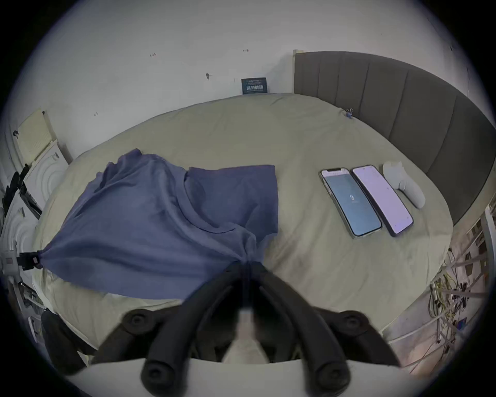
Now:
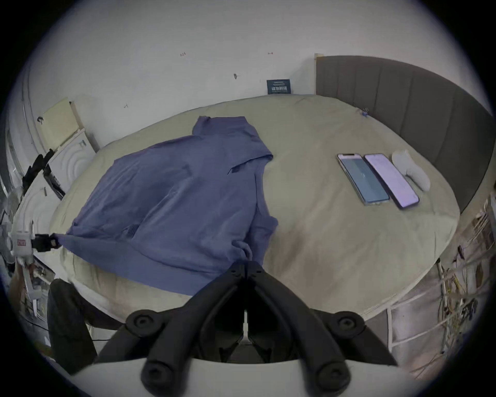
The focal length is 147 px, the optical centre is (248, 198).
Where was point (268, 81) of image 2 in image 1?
[243, 80]
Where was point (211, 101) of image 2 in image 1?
[183, 104]
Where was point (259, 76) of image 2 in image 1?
[233, 75]
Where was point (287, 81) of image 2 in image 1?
[264, 79]
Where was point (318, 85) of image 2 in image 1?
[297, 83]
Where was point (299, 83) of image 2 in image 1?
[276, 81]
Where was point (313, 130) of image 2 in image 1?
[292, 139]
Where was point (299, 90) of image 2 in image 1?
[276, 88]
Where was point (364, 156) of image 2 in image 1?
[352, 170]
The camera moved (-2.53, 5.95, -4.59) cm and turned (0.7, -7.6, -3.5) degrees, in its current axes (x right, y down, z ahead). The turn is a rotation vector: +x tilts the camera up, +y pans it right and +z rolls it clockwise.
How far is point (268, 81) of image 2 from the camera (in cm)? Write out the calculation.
In image 1: (243, 80)
Lens distortion: too large to triangulate
Estimated depth ≈ 85.4 cm
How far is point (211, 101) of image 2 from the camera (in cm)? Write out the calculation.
In image 1: (183, 104)
Lens distortion: too large to triangulate
Estimated depth ≈ 94.3 cm
